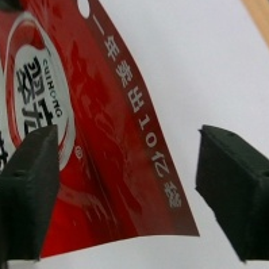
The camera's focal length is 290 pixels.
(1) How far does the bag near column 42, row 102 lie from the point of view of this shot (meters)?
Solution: I'd estimate 0.146 meters.
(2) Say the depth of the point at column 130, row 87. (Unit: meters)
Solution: I'd estimate 0.108 meters.
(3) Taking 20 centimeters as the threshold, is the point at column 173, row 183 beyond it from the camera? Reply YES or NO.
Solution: NO
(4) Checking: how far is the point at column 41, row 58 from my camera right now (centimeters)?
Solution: It's about 14.0 centimeters away.
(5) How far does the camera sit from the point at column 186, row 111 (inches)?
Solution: It's roughly 12.8 inches from the lens.
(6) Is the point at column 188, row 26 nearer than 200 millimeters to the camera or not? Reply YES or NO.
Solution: NO
